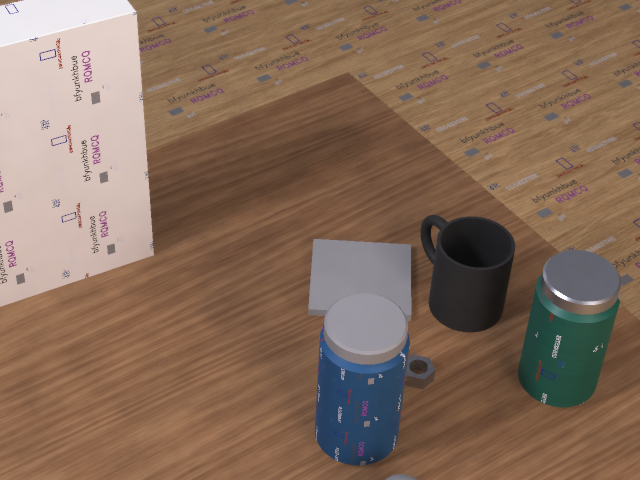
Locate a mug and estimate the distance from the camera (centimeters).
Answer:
[463, 285], 113.3 centimeters

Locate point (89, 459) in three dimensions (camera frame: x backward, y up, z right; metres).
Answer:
(-1.053, -0.179, -0.188)

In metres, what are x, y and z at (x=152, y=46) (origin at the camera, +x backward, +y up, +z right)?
(-2.521, 0.378, -0.327)

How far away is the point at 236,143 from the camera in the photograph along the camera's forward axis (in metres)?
1.356

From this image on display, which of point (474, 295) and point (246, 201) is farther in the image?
point (246, 201)

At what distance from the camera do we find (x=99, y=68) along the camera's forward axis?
105.8 centimetres

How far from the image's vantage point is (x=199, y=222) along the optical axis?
1265 millimetres

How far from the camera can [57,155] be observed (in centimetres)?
109.4

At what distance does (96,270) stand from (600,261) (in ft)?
1.517

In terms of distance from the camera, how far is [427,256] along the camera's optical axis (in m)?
1.212

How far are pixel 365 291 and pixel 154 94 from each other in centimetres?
130.5

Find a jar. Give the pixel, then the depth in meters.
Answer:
(361, 378), 0.977 meters

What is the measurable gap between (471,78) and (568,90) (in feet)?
0.610

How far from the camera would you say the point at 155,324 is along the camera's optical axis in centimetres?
116.4

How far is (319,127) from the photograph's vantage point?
1.381 meters

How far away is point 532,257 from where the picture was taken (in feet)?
4.089

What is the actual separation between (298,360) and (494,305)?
18.3 cm

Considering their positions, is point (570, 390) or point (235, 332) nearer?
point (570, 390)

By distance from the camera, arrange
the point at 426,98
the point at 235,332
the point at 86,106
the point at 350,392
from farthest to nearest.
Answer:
the point at 426,98 > the point at 235,332 > the point at 86,106 > the point at 350,392
